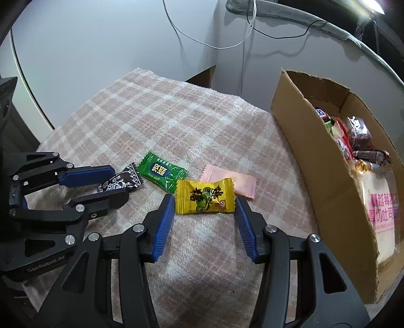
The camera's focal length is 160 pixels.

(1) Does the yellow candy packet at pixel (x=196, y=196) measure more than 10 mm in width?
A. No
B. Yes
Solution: B. Yes
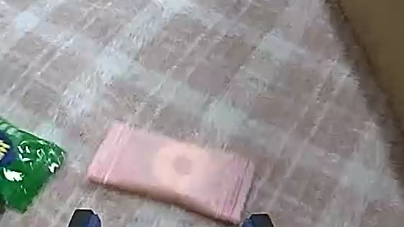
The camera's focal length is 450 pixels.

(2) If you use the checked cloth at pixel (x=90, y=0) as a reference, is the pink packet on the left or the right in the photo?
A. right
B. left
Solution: A. right
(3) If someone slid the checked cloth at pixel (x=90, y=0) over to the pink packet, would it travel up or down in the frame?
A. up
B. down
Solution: B. down
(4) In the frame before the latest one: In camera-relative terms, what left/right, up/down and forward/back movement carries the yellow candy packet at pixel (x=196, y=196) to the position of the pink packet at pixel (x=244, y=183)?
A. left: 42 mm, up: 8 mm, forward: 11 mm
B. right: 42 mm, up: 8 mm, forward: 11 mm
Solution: B. right: 42 mm, up: 8 mm, forward: 11 mm
